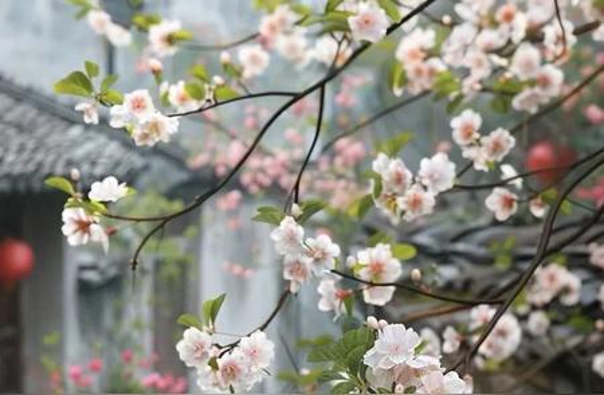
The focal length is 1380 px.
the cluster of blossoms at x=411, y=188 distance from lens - 96.1cm
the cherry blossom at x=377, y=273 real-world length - 4.1cm
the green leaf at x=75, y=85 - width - 1.4cm
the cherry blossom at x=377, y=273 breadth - 2.9cm
